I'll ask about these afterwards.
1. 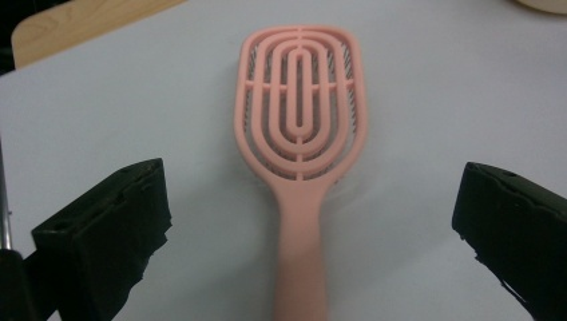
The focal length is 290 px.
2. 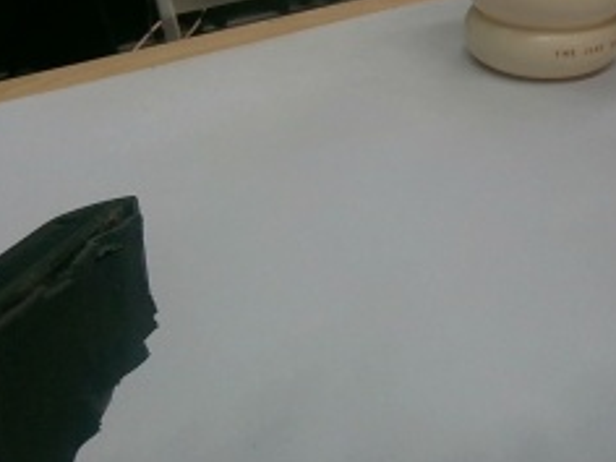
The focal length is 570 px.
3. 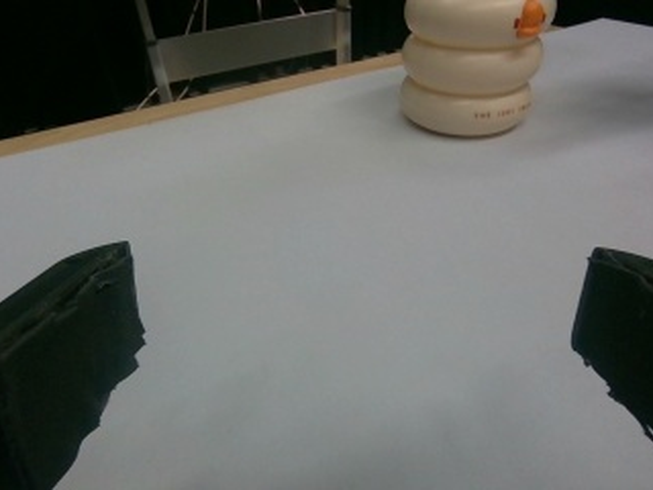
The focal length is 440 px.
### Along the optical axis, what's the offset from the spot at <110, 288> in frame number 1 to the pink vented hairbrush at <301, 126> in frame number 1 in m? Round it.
0.10

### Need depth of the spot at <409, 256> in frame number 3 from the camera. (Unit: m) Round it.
0.24

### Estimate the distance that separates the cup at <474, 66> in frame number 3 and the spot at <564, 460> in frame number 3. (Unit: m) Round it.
0.25

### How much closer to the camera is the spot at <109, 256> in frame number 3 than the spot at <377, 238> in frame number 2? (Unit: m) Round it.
0.16

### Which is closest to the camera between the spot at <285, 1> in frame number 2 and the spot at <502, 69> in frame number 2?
spot at <502, 69> in frame number 2

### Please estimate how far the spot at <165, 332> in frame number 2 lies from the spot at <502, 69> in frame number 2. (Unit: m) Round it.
0.25

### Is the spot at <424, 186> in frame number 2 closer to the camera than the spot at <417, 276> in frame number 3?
no

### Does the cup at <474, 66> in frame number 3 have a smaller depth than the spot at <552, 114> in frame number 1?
no

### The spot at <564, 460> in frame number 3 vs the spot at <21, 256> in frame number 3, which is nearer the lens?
spot at <564, 460> in frame number 3

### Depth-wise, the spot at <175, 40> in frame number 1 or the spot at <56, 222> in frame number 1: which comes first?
spot at <56, 222> in frame number 1

